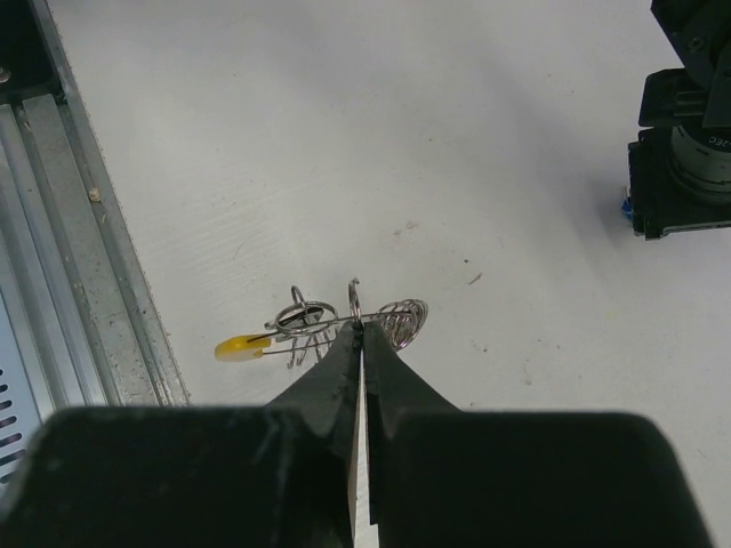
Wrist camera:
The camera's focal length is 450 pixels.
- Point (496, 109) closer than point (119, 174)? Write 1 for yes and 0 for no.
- 0
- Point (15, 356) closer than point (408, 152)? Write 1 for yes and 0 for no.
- 1
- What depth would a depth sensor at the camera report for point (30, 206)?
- about 319 millimetres
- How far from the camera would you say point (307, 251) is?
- about 341 millimetres
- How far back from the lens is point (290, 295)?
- about 331 millimetres
